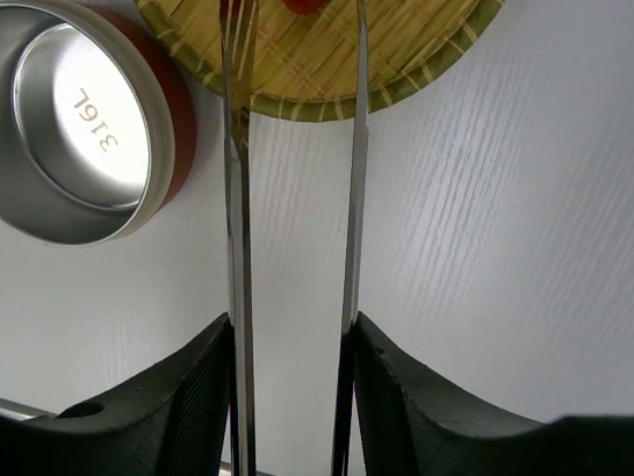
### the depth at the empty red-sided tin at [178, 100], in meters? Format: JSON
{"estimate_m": 0.220}

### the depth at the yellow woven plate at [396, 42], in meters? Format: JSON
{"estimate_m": 0.207}

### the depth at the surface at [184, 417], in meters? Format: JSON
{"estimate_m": 0.073}

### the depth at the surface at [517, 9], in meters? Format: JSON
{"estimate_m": 0.208}

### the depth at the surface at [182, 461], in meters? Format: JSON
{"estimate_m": 0.072}

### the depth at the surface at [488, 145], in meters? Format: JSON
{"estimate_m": 0.233}

